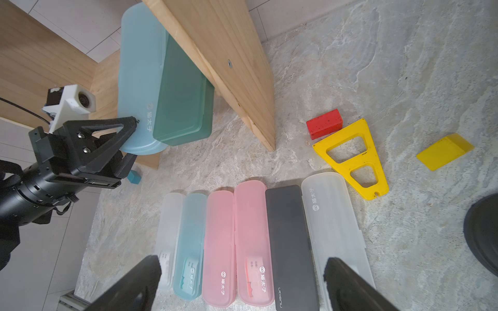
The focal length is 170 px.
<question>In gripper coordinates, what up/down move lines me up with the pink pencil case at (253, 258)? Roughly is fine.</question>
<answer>down 9 inches</answer>
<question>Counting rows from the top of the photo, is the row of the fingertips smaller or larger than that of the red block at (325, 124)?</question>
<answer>larger</answer>
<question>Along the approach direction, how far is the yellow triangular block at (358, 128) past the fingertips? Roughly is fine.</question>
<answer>10 inches</answer>
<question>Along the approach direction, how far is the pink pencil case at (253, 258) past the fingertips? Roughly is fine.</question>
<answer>7 inches</answer>
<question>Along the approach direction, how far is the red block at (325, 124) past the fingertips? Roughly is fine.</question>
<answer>11 inches</answer>
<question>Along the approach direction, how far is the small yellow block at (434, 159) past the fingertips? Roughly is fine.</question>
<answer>7 inches</answer>
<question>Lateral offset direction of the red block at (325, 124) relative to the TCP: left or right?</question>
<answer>right</answer>
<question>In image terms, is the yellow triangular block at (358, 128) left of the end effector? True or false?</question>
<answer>false</answer>
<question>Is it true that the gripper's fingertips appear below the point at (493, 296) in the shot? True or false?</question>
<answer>false</answer>
